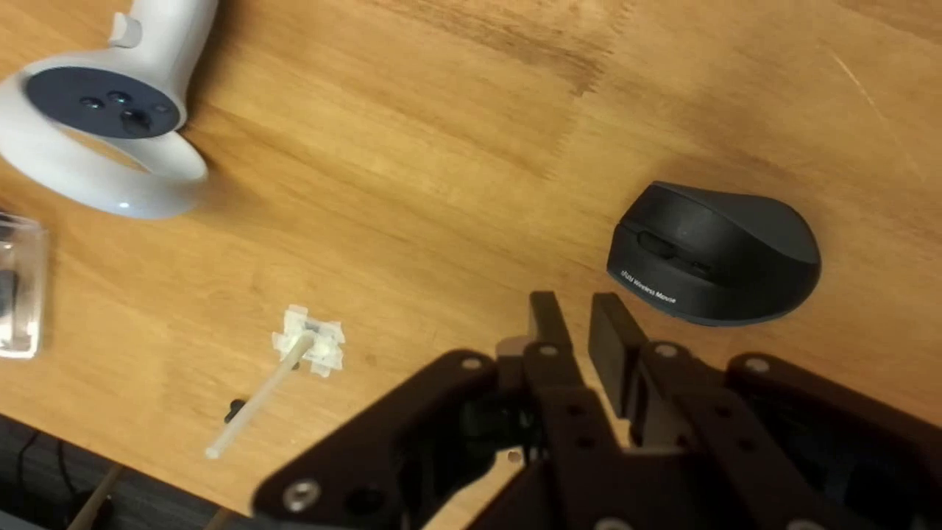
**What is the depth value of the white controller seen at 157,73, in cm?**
Roughly 27.2 cm.

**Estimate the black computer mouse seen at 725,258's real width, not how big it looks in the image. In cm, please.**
I'd say 6.6 cm.

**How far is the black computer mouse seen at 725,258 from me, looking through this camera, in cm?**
Depth: 25.4 cm.

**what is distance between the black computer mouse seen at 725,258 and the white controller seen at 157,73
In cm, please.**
About 29.3 cm, straight-line.

